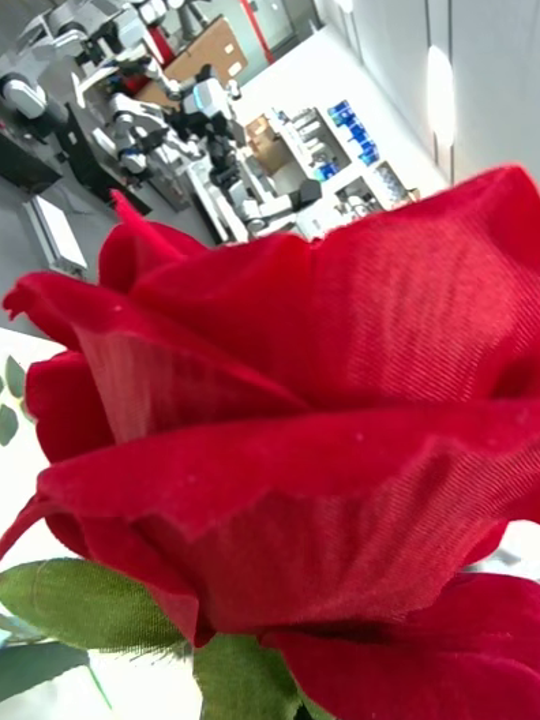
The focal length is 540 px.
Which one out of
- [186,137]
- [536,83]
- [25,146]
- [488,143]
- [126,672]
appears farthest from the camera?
[488,143]

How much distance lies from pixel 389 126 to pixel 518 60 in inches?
86.65

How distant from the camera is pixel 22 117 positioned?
268.0cm

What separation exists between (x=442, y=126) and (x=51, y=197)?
376.1 cm

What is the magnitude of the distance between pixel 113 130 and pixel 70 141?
20.78 inches

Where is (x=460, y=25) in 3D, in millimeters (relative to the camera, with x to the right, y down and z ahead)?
(1398, -2463, 3994)

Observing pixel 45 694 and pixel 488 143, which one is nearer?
pixel 45 694

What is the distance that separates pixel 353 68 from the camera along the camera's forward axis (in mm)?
5817

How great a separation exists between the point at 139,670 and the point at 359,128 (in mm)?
5990

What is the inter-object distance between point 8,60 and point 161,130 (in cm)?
150.3

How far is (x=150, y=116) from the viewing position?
386.0cm

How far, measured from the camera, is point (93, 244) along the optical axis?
3.149m

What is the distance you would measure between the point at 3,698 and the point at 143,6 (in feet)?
8.862

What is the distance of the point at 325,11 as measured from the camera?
5.981m

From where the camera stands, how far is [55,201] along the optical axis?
2978 mm

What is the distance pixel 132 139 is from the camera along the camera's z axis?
384.8 cm

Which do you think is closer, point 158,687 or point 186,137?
point 158,687

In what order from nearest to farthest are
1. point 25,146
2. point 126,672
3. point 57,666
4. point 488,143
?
1. point 57,666
2. point 126,672
3. point 25,146
4. point 488,143

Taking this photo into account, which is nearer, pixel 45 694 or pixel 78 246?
pixel 45 694

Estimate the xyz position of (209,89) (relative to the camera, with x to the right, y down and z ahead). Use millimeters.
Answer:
(-400, -1789, 3611)

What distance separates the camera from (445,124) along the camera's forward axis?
5.031 m

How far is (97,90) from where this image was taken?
4401mm

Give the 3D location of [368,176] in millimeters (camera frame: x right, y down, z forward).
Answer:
(1023, -1897, 5604)
